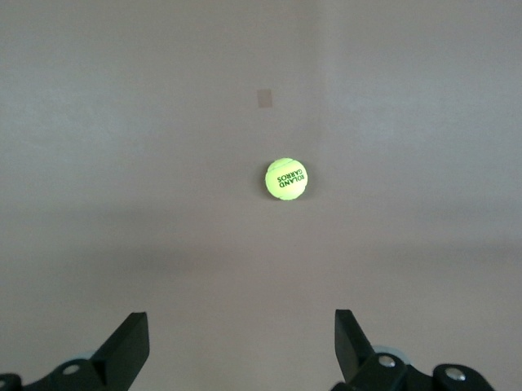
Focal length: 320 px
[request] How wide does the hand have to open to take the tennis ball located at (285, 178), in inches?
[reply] 2.6 in.
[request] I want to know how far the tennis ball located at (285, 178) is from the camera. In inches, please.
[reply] 19.3 in.
